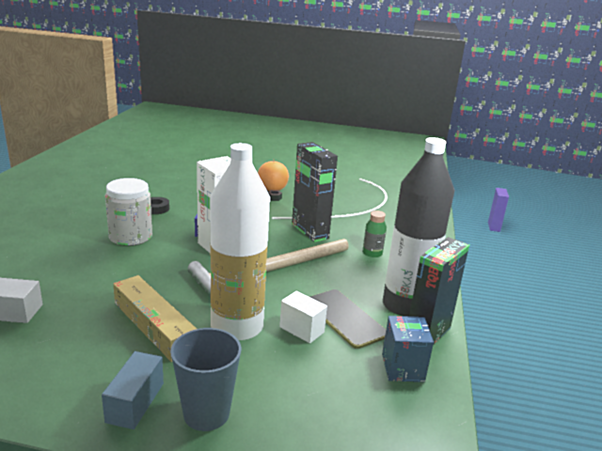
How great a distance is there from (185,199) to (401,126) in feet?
3.199

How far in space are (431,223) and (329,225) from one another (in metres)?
0.349

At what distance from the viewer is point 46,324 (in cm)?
90.3

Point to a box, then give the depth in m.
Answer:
(406, 349), 0.814 m

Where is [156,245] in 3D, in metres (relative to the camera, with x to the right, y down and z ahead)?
(-0.300, 0.042, 1.163)

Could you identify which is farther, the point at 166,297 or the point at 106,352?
the point at 166,297

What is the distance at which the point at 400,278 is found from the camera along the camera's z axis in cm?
96.9

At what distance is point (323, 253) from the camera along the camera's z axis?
1.153 metres

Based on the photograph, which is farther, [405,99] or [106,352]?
[405,99]

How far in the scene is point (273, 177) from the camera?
141.9 cm

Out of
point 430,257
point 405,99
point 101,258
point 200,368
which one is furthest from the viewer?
point 405,99

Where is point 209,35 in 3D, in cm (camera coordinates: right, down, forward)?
(-33.5, -69.5, 204.3)

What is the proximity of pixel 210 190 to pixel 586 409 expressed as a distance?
1625 mm

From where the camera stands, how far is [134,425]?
0.718 metres

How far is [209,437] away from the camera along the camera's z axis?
0.720 metres

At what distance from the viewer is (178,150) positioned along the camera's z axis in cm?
170.4

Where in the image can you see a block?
(2, 299)

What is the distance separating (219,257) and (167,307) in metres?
0.135

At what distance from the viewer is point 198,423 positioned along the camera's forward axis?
0.720m
